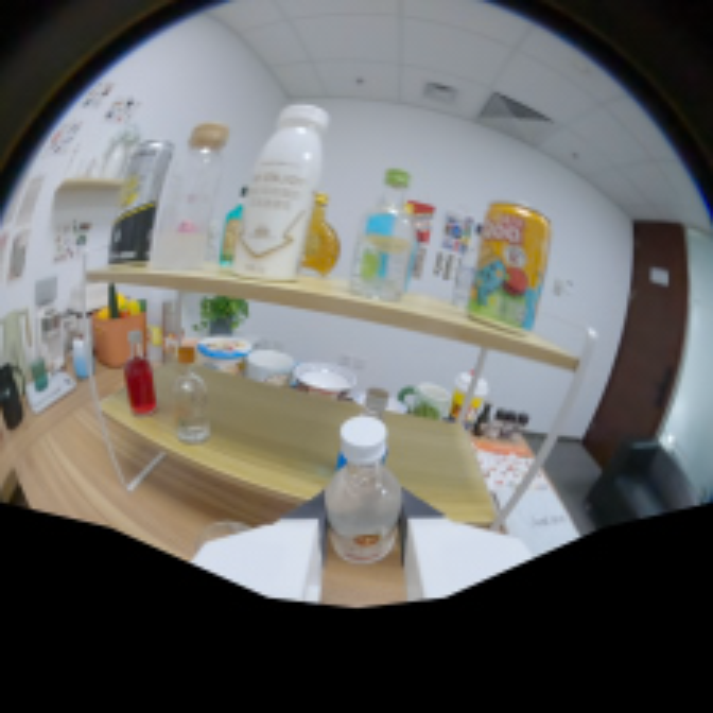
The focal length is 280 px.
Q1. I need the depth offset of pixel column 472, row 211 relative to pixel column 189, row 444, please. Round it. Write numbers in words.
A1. one hundred forty-five centimetres

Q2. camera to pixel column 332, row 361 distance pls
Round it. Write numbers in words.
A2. two hundred thirteen centimetres

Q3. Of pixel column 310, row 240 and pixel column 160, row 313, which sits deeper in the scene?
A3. pixel column 160, row 313

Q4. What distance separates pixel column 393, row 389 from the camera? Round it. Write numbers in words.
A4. two hundred fifteen centimetres

